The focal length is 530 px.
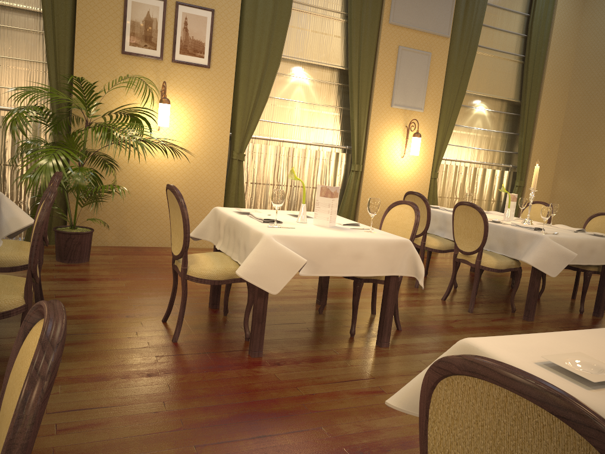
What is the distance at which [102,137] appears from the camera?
14.7ft

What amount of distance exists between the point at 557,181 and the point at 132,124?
259 inches

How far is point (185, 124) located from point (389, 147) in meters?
2.70

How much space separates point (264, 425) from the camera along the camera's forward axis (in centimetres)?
240

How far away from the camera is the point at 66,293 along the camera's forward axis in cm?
395

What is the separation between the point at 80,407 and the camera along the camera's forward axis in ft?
7.80

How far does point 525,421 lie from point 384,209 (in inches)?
249

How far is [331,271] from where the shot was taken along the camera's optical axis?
3207 millimetres

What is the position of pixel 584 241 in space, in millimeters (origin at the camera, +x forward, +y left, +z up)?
(4621, -2471, -130)

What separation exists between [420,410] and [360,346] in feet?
8.24

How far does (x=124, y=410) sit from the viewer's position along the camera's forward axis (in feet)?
7.85

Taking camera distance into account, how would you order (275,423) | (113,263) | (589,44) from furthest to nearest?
(589,44) → (113,263) → (275,423)

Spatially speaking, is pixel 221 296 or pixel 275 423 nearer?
pixel 275 423

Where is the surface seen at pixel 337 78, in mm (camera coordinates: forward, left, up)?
(6704, -439, 1883)

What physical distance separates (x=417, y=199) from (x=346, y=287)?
3.79ft

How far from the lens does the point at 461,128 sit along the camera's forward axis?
769cm

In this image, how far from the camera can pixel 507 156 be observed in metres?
8.15

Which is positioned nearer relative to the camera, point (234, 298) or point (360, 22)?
point (234, 298)

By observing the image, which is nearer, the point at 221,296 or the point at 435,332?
the point at 435,332

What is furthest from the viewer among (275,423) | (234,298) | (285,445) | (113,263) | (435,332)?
(113,263)

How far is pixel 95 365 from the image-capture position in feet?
9.23

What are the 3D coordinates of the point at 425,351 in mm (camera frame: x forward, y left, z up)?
(3547, -828, -840)

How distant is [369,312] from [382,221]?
0.76 meters
